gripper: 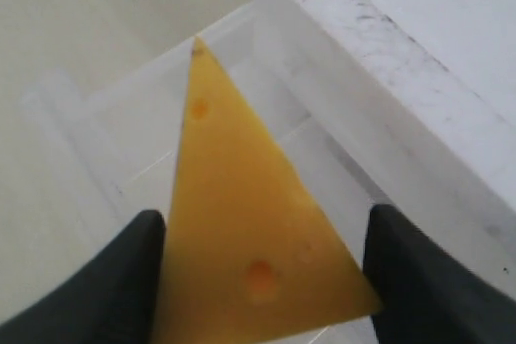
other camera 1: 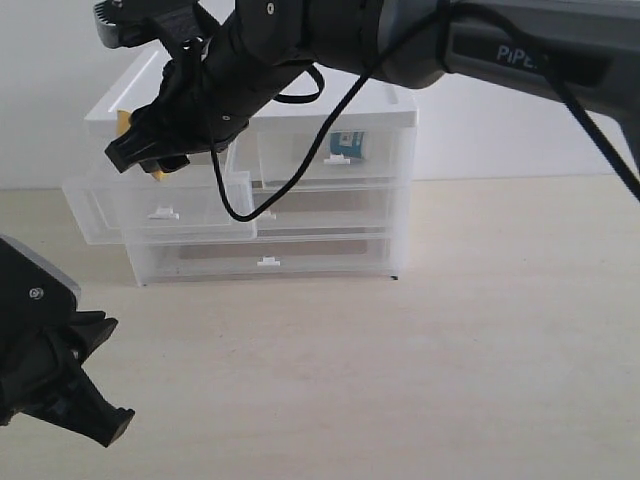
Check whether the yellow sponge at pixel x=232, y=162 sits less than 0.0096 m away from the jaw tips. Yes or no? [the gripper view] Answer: No
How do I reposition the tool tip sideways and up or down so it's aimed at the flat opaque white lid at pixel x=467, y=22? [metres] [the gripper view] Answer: Right: 0.065 m, up: 0.044 m
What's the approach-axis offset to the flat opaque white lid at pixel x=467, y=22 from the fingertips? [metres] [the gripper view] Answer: 0.054 m
